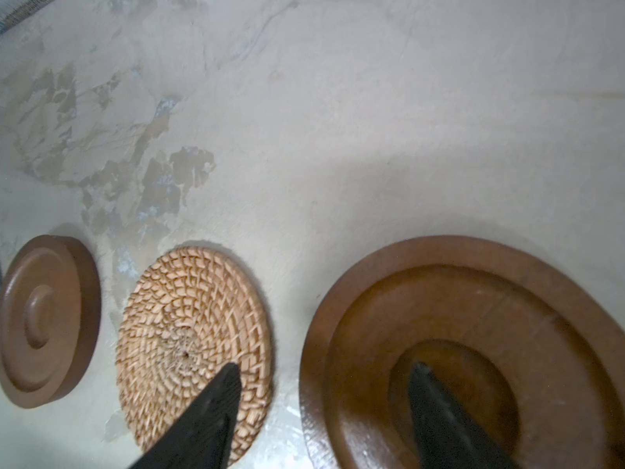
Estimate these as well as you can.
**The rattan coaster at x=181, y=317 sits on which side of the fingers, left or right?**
left

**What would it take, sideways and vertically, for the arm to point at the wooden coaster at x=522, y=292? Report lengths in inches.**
right by 2.5, up by 1.3

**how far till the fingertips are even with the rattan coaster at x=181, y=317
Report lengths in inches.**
1.9

